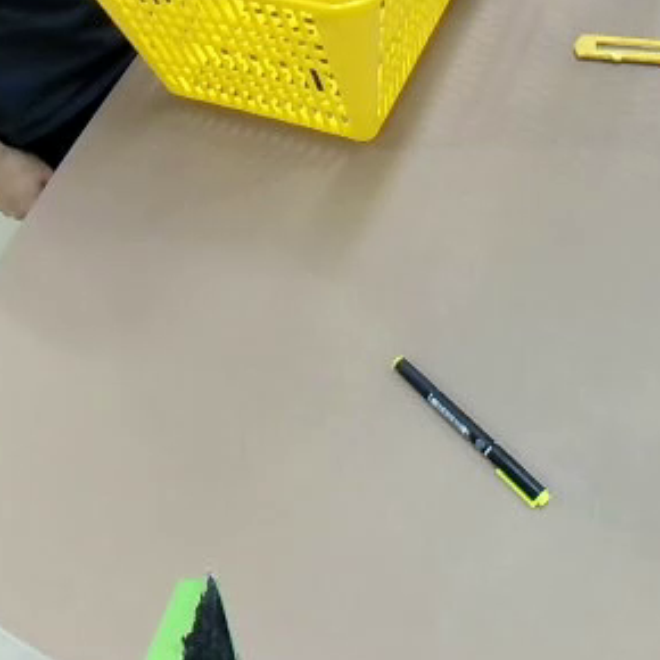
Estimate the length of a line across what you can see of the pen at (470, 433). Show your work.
Actual span ≈ 13.4 cm
Edges: (393, 361), (544, 503)
Span in pixels = √((544 − 393)² + (503 − 361)²) = 207 px
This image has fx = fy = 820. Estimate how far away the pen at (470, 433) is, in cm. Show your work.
Distance = focal length × actual span / span in pixels = 820 × 13.4 / 207 = 53.1 cm
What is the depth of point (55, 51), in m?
0.79
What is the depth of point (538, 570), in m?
0.48
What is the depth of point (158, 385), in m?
0.55
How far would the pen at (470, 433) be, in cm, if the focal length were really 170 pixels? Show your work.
Distance = focal length × actual span / span in pixels = 170 × 13.4 / 207 = 11.0 cm
